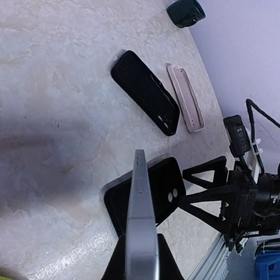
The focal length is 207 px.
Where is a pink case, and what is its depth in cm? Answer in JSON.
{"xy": [185, 96], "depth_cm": 43.5}
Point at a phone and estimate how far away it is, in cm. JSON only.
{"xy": [163, 181], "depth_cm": 30.6}
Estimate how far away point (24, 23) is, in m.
0.191
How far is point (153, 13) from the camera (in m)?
0.453
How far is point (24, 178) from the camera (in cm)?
16.5
